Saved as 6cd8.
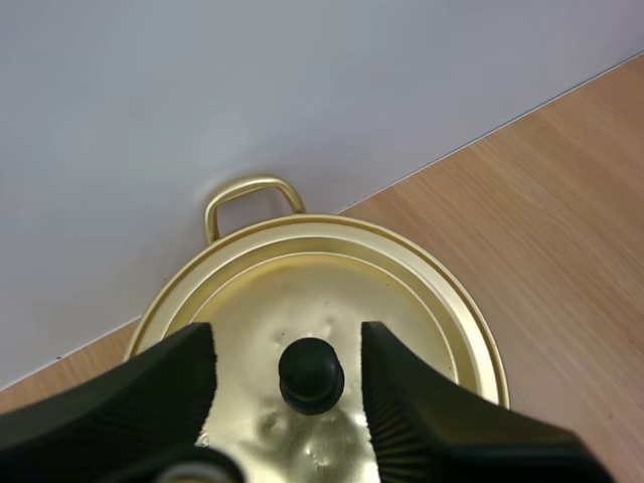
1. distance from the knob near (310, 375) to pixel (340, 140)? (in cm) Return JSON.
{"value_cm": 13.7}
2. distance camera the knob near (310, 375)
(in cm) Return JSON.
{"value_cm": 14.8}
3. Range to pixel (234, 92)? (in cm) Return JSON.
{"value_cm": 16.1}
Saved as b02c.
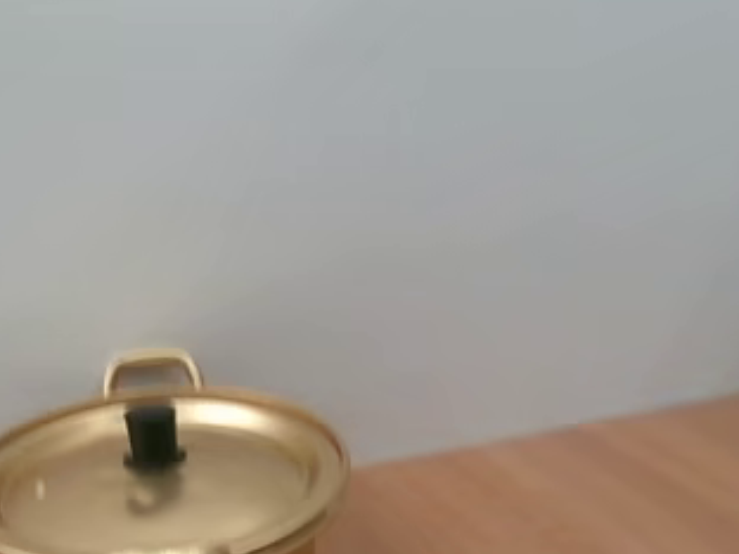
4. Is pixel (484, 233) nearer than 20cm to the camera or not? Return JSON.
{"value": false}
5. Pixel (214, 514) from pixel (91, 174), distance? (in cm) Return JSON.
{"value_cm": 19.1}
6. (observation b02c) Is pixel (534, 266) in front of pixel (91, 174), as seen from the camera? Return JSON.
{"value": false}
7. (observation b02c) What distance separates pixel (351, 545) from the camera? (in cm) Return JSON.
{"value_cm": 46.8}
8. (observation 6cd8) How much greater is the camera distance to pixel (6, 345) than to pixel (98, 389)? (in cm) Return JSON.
{"value_cm": 13.3}
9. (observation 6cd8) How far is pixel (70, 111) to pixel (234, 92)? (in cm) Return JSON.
{"value_cm": 6.0}
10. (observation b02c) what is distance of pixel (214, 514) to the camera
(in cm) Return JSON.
{"value_cm": 35.1}
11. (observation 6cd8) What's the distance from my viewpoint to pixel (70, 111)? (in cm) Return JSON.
{"value_cm": 12.9}
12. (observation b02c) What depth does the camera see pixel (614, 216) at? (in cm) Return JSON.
{"value_cm": 58.9}
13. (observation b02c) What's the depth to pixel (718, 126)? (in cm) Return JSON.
{"value_cm": 60.4}
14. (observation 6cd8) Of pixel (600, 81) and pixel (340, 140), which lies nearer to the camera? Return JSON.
{"value": "pixel (340, 140)"}
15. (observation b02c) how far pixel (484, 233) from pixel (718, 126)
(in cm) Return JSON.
{"value_cm": 17.1}
